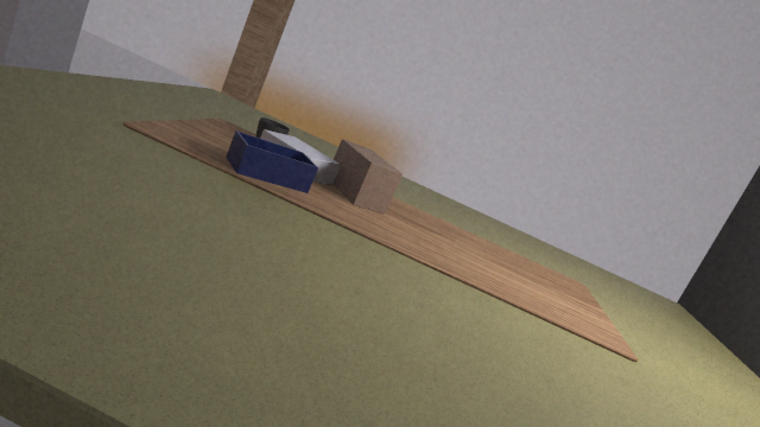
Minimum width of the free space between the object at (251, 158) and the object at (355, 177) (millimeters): 74
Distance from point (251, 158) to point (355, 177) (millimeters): 168
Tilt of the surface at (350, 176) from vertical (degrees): 0
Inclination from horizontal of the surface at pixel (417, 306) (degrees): 0
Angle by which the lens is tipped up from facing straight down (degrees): 77
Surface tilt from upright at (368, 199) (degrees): 0
